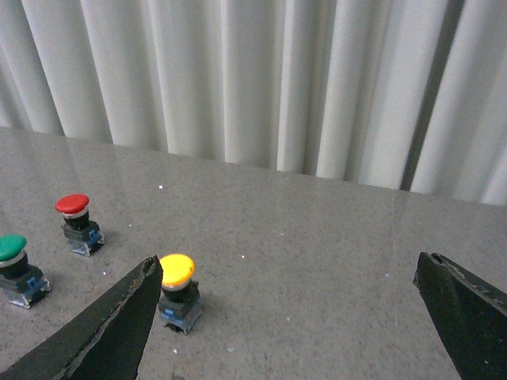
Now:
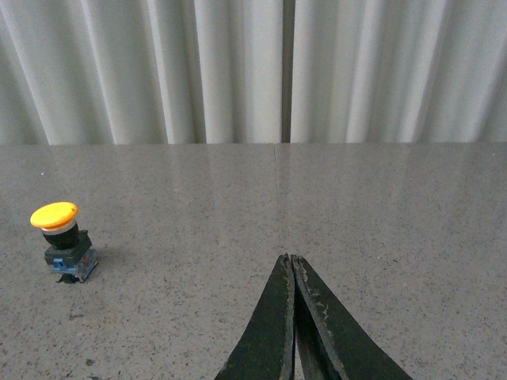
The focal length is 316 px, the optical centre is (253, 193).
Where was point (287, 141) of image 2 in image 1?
[406, 188]
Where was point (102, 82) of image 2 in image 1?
[225, 103]
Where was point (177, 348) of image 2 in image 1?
out of view
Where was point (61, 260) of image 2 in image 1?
[171, 313]
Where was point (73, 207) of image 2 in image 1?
[191, 265]
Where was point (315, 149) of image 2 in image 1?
[442, 206]
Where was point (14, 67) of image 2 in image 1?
[151, 80]
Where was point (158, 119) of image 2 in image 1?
[270, 142]
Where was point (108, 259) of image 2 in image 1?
[212, 311]
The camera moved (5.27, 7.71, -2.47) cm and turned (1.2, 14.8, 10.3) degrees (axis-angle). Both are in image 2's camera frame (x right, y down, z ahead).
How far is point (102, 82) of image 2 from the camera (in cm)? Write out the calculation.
Same point in image 1: (225, 103)
Lens distortion: small
Corrected for the turn = (225, 103) rotated by (-1.2, -14.8, -10.3) degrees = (123, 119)
Shift in y = 119 - 82 = 37 px
Pixels from centre = 119 - 193 = -74 px
Depth = (focal length * move down - pixels from centre * move ahead) / shift = (316 * 7.71 - (-74) * (-2.47)) / 37 = (2436.36 - 182.78) / 37 = 2253.58 / 37 = 60.9 cm
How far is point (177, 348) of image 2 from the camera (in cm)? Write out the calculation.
Same point in image 1: out of view, so can't triangulate
Estimated depth: about 25.0 cm
